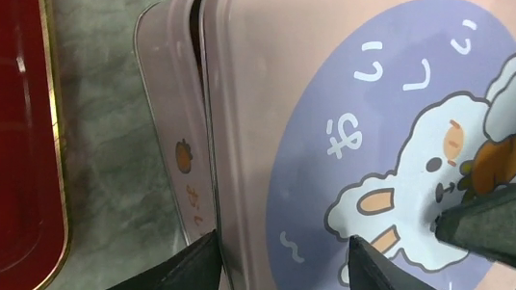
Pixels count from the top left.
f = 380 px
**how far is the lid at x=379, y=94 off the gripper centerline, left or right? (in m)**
0.036 m to the right.

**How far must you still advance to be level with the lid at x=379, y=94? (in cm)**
4.1 cm.

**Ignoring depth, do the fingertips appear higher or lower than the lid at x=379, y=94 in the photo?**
Lower.

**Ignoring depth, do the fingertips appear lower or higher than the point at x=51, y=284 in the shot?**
Higher.

